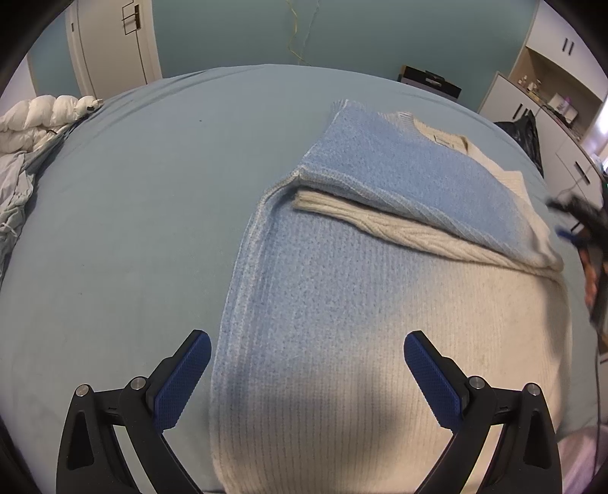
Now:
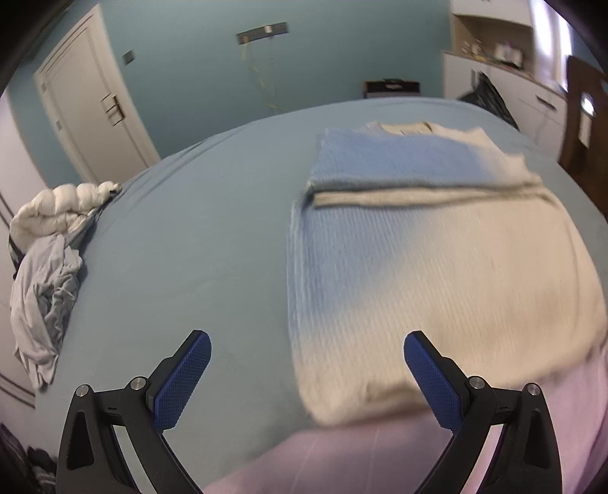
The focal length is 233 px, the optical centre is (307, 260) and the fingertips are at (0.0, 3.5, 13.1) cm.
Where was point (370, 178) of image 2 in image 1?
[383, 193]
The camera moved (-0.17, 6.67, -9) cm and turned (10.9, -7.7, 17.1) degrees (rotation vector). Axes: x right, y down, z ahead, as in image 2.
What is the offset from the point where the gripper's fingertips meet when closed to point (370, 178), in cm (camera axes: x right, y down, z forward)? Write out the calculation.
Match in image 1: (383, 193)
Lens distortion: small
With the camera's turn undone = (383, 193) rotated by (-10.9, 7.7, -17.1) degrees = (398, 213)
Shift in y = 213 - 178 = 35 px
Pixels from centre = 213 - 260 = -47 px
Depth = (focal length · move down - pixels from centre · move ahead) / shift = (233 · 6.67 - (-47) · (-9)) / 35 = (1554.11 - 423) / 35 = 1131.11 / 35 = 32.3 cm
Right of the camera ≈ 9.4 cm
Down from the camera ≈ -12.3 cm
Offset = (right, down, depth) - fingertips = (9.4, -12.3, 32.3) - (0.0, 3.5, 13.1) = (9.4, -15.8, 19.2) cm
Between the fingers? no
